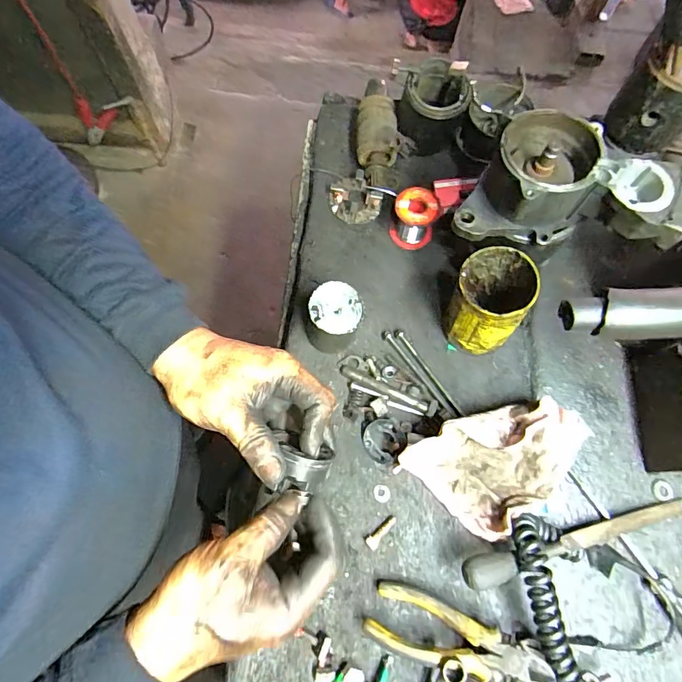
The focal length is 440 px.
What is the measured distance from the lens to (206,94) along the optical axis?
1523mm

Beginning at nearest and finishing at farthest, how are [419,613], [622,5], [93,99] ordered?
[419,613]
[93,99]
[622,5]

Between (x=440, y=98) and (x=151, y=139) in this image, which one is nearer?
(x=440, y=98)

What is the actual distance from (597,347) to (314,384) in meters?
0.354

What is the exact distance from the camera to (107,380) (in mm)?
277

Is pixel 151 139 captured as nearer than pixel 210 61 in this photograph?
Yes

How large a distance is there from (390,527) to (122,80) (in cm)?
128.1

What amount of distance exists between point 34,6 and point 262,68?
924 millimetres

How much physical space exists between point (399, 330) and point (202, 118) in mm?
1345

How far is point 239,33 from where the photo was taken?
214.8 centimetres

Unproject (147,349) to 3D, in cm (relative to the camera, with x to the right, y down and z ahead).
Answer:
(-14.1, 0.6, 32.2)

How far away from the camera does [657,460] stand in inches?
16.97

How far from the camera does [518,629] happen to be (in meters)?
0.408

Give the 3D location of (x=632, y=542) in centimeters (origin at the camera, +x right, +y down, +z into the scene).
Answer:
(28.8, 19.9, 43.1)

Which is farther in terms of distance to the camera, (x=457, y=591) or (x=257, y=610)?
(x=457, y=591)

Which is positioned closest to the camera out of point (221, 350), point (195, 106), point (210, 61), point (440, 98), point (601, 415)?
point (221, 350)

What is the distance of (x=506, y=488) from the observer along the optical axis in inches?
17.32

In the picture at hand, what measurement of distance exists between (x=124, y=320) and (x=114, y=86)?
1158 mm

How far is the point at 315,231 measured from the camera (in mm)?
559

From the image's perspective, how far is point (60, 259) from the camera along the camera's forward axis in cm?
29.5

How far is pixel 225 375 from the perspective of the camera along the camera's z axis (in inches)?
11.96

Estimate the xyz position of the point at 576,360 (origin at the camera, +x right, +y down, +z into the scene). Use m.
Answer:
(0.264, 0.022, 0.489)

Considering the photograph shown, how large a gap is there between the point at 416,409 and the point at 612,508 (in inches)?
8.56
